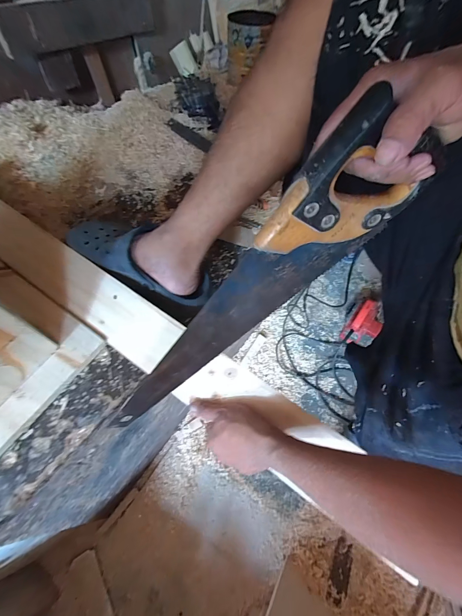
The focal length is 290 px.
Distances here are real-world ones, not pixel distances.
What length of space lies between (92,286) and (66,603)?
0.962 m

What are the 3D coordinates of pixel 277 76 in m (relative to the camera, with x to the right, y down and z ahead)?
(0.052, -0.257, 0.318)

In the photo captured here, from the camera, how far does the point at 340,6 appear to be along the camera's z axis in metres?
0.266

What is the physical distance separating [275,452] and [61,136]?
927 mm

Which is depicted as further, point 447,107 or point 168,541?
point 168,541

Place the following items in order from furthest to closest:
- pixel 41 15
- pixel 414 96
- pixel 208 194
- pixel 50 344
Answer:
pixel 41 15
pixel 50 344
pixel 208 194
pixel 414 96

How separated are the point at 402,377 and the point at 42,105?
3.806ft

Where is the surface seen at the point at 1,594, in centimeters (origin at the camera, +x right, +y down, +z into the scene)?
(-56.9, 71.0, 71.2)

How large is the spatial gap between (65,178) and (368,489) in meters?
0.833

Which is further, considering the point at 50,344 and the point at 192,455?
the point at 192,455

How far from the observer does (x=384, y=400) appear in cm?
49.6

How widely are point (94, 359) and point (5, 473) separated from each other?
0.609 ft

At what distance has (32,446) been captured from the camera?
16.46 inches

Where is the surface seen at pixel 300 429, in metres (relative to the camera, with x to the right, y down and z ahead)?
(0.094, 0.164, 0.387)

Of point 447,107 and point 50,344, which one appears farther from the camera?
point 50,344

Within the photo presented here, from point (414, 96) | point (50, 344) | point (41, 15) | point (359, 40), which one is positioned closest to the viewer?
point (414, 96)

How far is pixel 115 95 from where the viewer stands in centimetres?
112.2

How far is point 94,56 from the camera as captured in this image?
0.981m

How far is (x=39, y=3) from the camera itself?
82.9cm

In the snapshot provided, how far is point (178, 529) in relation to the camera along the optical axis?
952mm

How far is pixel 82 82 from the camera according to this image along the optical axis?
1009 millimetres

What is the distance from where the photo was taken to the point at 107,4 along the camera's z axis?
3.134 ft

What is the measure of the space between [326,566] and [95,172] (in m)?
1.333
